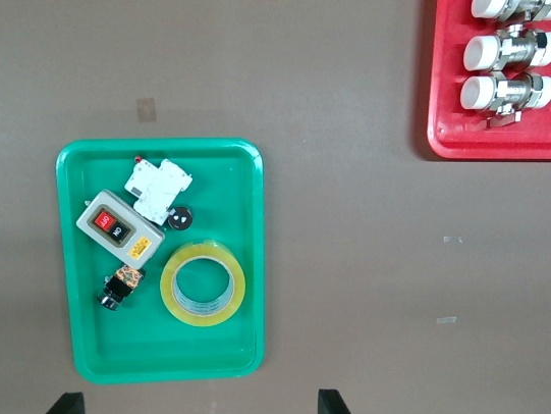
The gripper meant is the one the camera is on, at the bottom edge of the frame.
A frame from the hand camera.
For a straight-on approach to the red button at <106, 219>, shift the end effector 5.5in to the left and 2.8in up.
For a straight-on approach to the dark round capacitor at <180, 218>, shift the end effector 2.0in to the left and 2.8in up.
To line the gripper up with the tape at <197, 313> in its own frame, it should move 1.3in to the left and 2.1in down.
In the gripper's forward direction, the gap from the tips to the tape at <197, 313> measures 14.0in.
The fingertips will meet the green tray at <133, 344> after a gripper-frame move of 5.0in to the left, 4.4in down and 15.7in forward.
